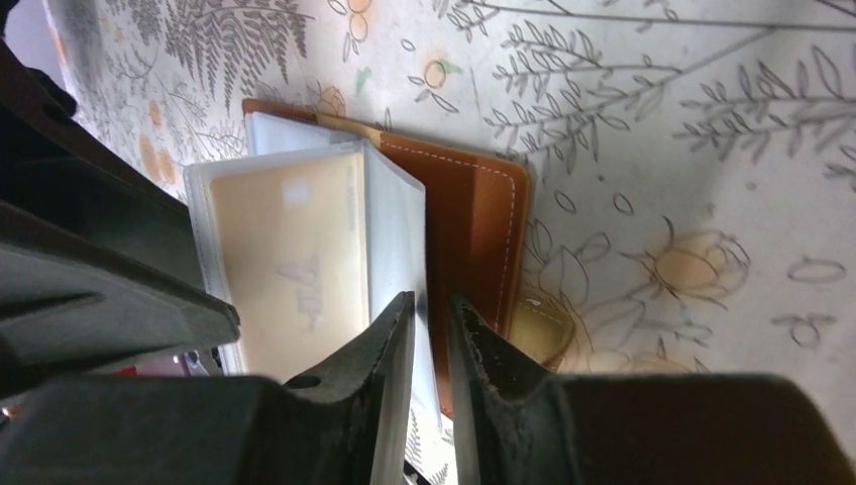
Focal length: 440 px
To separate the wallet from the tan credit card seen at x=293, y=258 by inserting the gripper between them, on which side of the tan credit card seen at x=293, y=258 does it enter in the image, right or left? right
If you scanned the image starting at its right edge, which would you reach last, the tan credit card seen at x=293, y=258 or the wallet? the tan credit card
